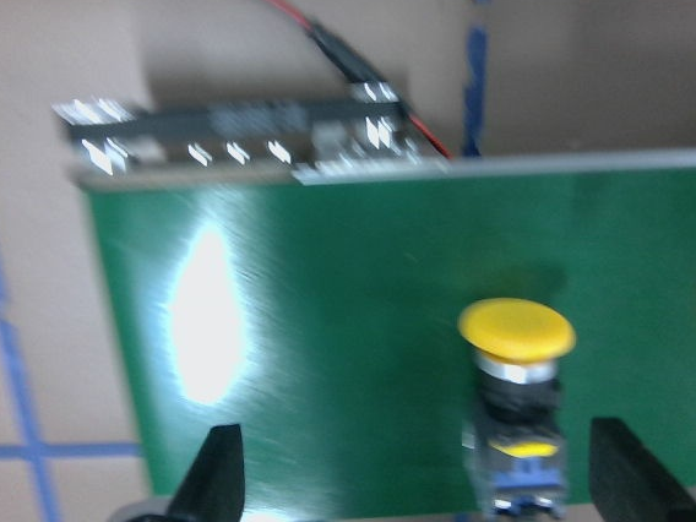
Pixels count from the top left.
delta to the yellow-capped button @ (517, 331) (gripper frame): 4.2 cm right, 1.5 cm up and 4.9 cm forward.
